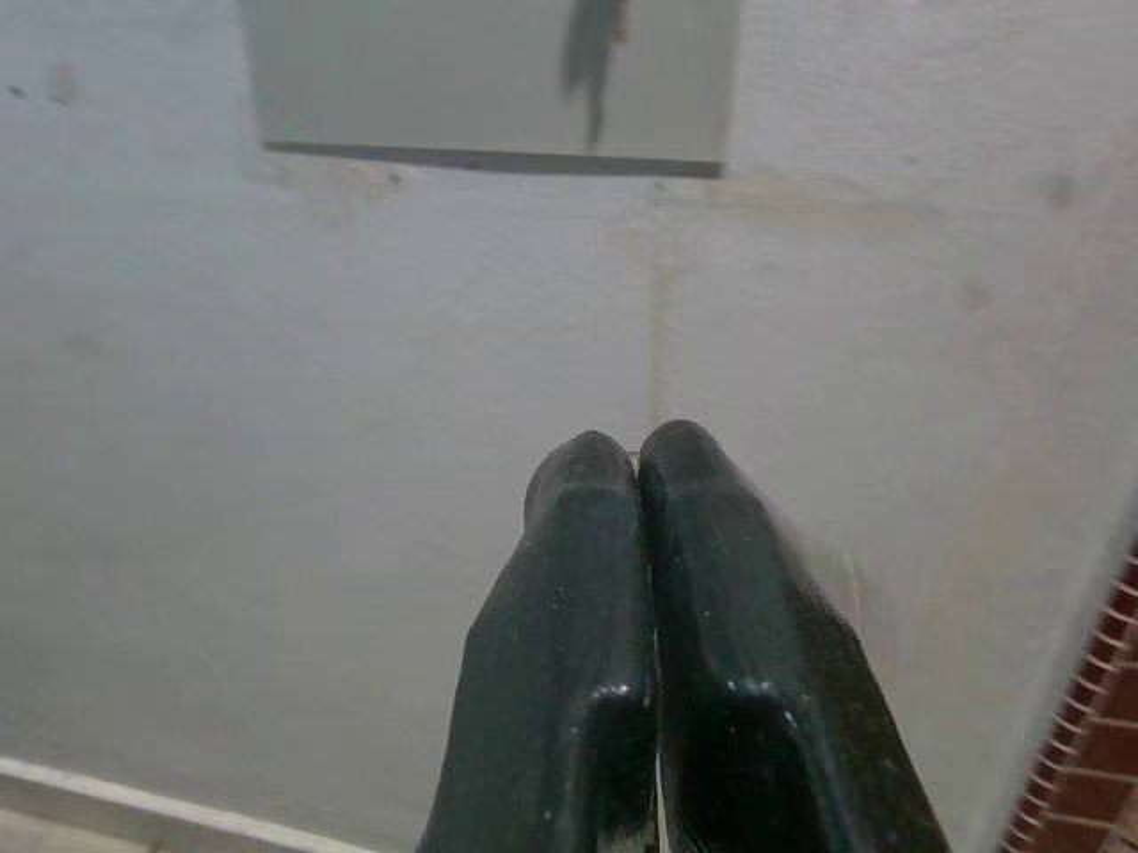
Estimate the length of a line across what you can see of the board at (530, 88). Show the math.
Real size ≈ 29.0 cm
Edges: (251, 88), (731, 88)
Apparent size = 731 − 251 = 480 px
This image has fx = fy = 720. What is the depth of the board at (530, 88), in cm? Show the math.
Depth = focal length × real size / apparent size = 720 × 29.0 / 480 = 43.5 cm
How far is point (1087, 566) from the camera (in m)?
0.44
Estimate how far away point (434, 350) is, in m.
0.49
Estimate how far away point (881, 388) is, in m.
0.43
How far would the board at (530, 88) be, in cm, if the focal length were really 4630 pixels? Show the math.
Depth = focal length × real size / apparent size = 4630 × 29.0 / 480 = 279.7 cm
